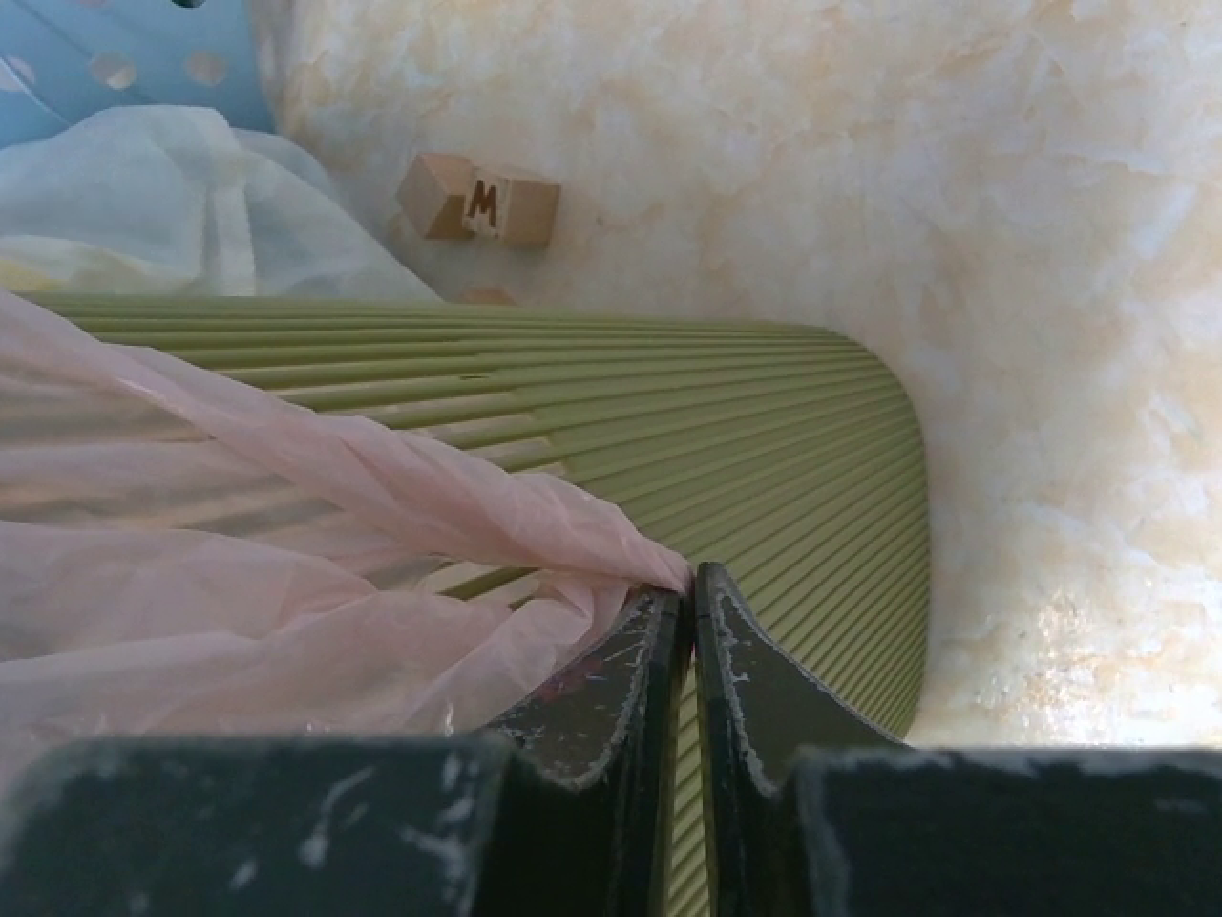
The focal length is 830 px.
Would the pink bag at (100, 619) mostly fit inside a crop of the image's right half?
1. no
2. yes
1.
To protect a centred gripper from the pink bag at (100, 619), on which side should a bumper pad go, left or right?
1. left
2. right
1.
